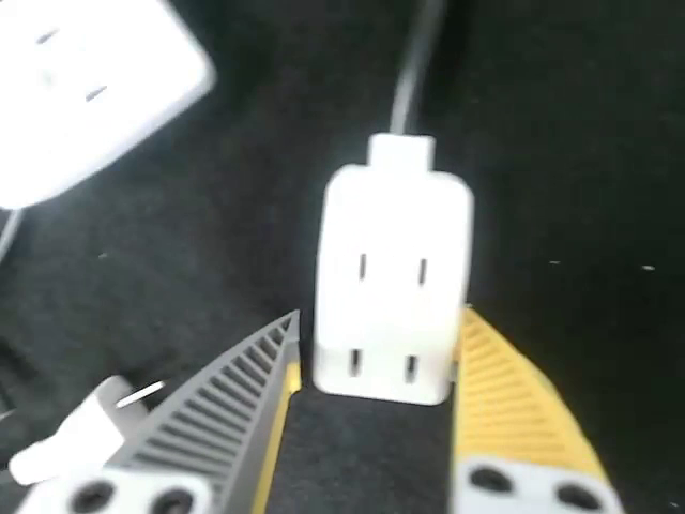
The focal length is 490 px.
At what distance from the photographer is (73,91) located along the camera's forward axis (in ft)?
0.30

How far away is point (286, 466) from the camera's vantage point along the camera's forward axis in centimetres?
13.5

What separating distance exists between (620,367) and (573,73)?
0.07 metres

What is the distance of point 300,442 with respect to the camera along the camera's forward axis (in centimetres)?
13.3

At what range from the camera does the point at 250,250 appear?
4.72 inches

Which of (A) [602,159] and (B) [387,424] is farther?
(B) [387,424]

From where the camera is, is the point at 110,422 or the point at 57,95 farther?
the point at 110,422

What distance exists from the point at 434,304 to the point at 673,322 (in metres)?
0.06

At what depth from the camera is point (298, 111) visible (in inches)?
4.36

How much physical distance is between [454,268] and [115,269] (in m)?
0.08

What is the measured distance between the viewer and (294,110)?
4.36 inches

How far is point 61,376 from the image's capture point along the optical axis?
0.435 feet

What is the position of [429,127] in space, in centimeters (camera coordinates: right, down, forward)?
(2.2, -2.8, 11.0)

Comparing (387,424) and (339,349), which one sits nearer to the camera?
(339,349)

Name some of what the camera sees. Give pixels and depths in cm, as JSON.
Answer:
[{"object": "white outlet socket", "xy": [395, 290], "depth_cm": 10.0}, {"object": "small loose two-prong plug", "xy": [87, 429], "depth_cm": 12.1}]

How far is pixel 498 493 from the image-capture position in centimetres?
7.3

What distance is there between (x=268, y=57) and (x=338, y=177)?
3.4 centimetres

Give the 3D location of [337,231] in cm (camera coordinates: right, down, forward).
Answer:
(0.1, -0.4, 9.9)
